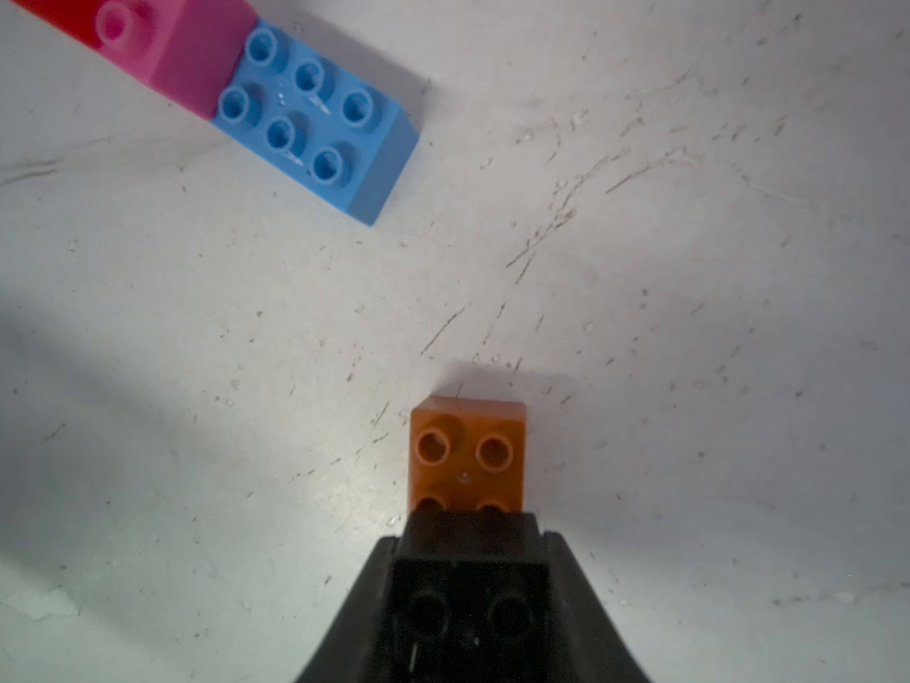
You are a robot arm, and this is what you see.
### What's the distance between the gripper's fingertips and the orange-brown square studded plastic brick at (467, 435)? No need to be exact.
around 3 cm

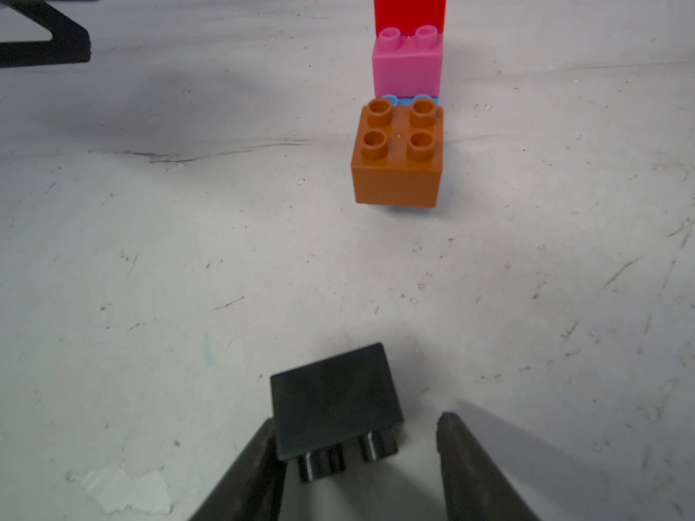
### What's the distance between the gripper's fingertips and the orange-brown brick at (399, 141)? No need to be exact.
around 9 cm

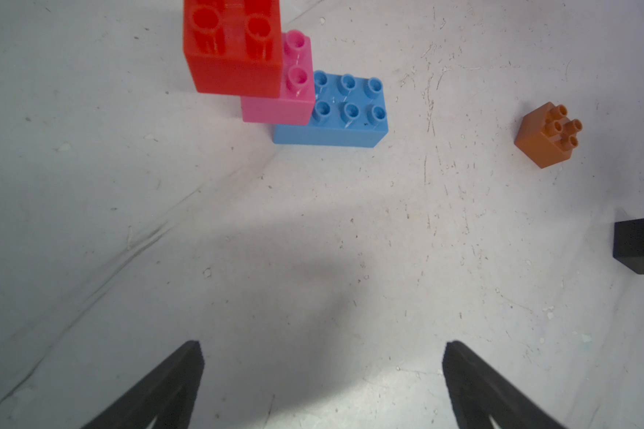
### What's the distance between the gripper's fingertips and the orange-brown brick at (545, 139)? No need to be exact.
around 21 cm

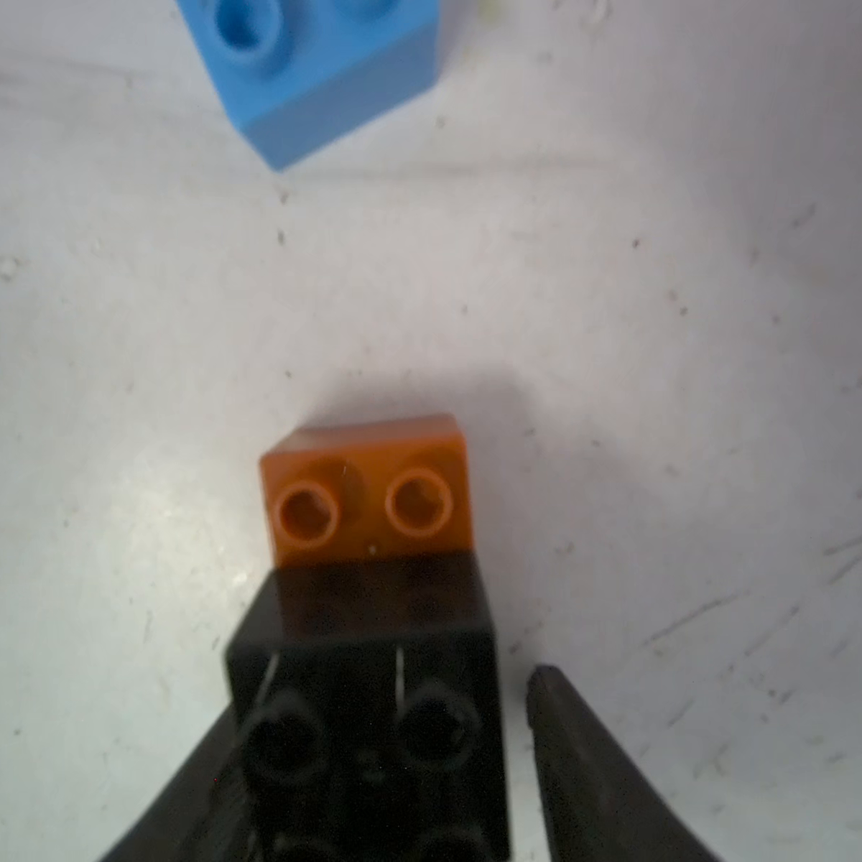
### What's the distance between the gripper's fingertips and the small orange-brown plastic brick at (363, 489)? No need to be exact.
around 5 cm

